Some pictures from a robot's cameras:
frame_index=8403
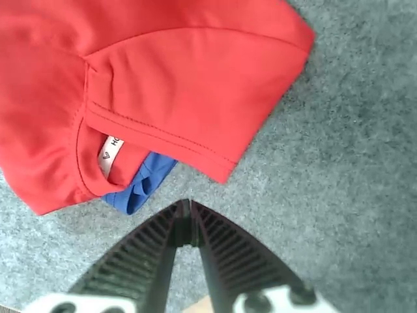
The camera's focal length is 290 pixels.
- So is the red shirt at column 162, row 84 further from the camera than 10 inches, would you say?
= No
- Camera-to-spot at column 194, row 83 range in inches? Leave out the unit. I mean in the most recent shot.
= 7.0
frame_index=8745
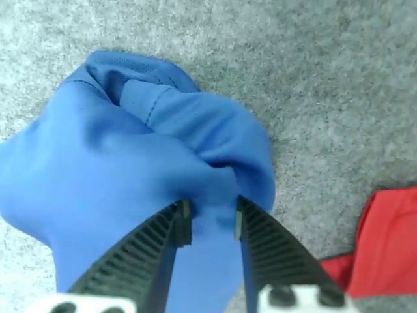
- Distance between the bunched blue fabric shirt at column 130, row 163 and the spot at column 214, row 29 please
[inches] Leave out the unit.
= 3.5
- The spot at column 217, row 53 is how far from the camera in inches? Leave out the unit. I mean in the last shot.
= 6.4
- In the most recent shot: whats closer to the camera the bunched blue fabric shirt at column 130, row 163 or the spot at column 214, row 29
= bunched blue fabric shirt at column 130, row 163
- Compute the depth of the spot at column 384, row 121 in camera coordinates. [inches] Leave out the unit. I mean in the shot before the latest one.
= 7.7
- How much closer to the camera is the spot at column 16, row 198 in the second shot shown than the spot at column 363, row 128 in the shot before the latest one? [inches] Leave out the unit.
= 2.6
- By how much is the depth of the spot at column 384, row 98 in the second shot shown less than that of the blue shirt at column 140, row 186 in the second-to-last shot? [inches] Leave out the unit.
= 1.4
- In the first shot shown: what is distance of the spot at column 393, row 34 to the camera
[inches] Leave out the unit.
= 7.3
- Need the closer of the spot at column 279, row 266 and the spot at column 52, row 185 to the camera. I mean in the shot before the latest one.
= spot at column 279, row 266
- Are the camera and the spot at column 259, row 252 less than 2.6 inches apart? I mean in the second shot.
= No
